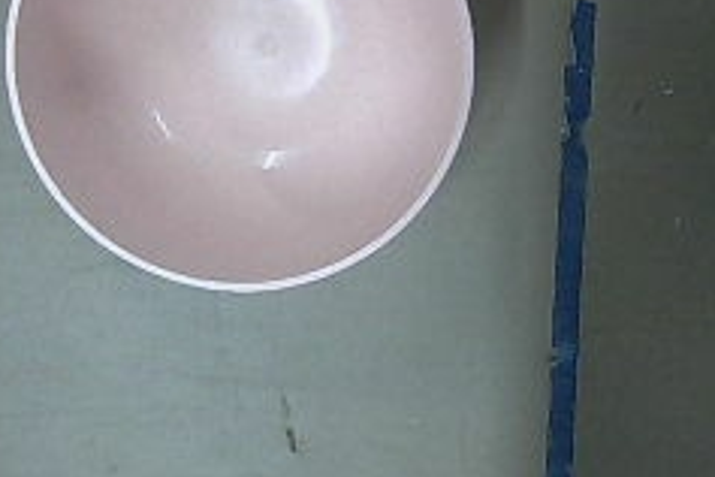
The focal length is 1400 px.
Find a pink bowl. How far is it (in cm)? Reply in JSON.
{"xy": [242, 34], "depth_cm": 50.5}
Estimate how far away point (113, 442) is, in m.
0.534
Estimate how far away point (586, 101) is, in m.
0.515
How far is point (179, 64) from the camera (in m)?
0.505
